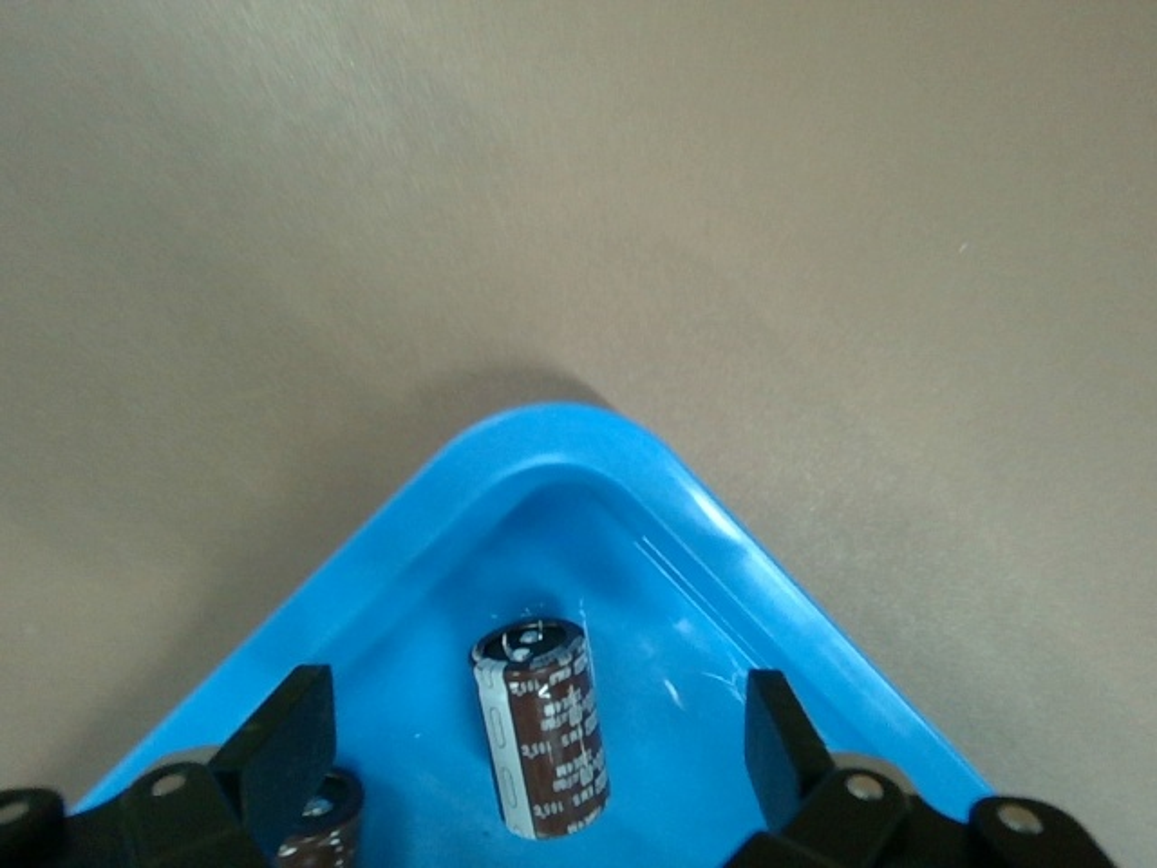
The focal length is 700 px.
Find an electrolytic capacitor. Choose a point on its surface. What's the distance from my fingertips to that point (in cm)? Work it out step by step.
Where the fingertips would meet: pixel (540, 706), depth ≈ 16.4 cm
Electrolytic capacitor: pixel (541, 726), depth ≈ 17.3 cm
Forward = object depth − fingertip depth = 17.3 − 16.4 = 0.9 cm
Right of the fingertips ≈ 0.0 cm
Down from the fingertips ≈ 0.8 cm
Distance = √(forward² + right² + down²) = √(0.9² + 0.0² + 0.8²) = 1.2 cm
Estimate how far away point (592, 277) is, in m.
0.179
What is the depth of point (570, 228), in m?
0.178
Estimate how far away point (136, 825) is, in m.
0.095
